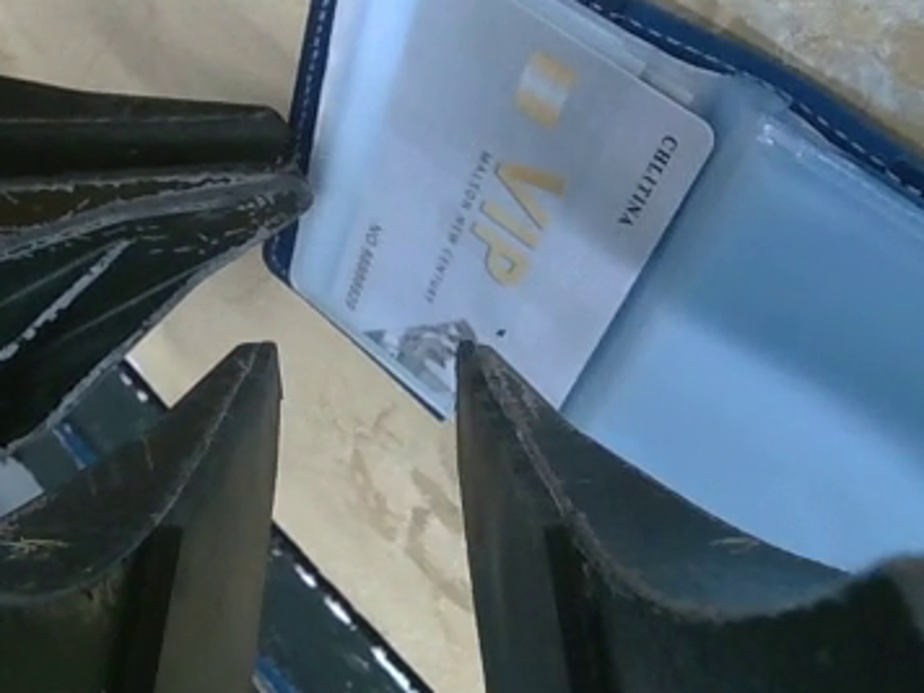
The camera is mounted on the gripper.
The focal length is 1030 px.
The wallet at (855, 356) is on the left or the right of the end effector?
right

